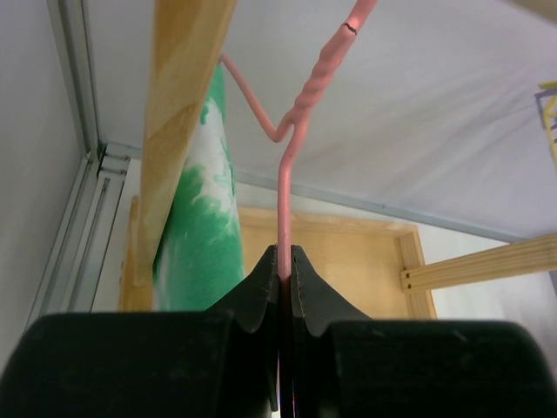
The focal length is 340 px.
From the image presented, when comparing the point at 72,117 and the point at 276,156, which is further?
the point at 276,156

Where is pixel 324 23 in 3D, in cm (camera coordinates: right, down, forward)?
(4.8, -21.7, 39.4)

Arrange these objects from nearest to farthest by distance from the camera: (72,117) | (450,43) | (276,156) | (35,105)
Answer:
(35,105) < (450,43) < (72,117) < (276,156)

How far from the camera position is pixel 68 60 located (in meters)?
0.42

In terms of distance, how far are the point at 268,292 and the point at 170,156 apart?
6.8cm

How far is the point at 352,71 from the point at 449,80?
0.14 metres

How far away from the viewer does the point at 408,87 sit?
1.574ft

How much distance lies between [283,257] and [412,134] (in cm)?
52.6

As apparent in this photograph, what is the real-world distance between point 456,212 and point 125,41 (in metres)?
0.79

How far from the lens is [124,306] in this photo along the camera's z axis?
46.3 cm

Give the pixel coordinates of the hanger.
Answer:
(283, 200)

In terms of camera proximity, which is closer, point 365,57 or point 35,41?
point 35,41

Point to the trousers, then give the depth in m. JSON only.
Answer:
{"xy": [204, 235], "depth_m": 0.190}

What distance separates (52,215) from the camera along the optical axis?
507 mm

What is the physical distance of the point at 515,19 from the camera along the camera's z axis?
15.19 inches

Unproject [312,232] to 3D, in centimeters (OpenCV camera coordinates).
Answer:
(6.0, 4.5, 68.2)

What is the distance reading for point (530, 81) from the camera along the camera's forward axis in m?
0.47

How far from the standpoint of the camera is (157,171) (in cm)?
14.0

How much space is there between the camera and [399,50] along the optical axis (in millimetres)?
426
